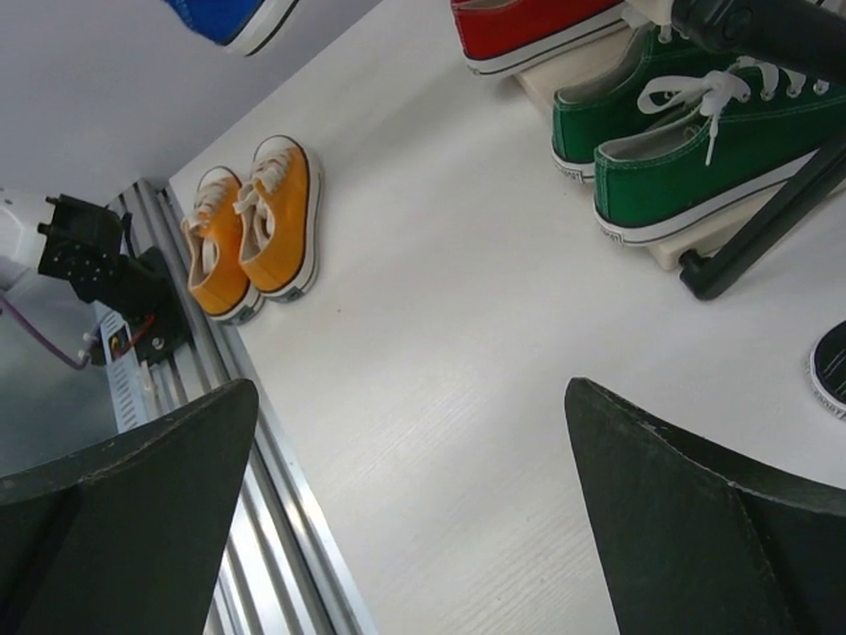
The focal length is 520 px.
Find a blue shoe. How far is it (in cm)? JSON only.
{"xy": [242, 27], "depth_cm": 35.4}
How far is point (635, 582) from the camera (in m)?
0.104
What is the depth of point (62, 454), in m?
0.581
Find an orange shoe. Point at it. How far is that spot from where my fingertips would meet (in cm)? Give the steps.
Where the fingertips would meet: at (409, 392), depth ≈ 14.9 cm
Orange shoe: at (278, 205), depth ≈ 55.1 cm
Ahead = object depth - fingertip depth = 55.1 - 14.9 = 40.2 cm
Right of the fingertips ≈ -15.0 cm
Down from the fingertips ≈ -14.4 cm
Straight-line distance = √(ahead² + right² + down²) = √(40.2² + (-15.0)² + (-14.4)²) = 45.3 cm
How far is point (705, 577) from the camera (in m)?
0.079
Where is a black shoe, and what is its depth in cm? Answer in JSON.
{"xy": [826, 364], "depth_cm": 30.0}
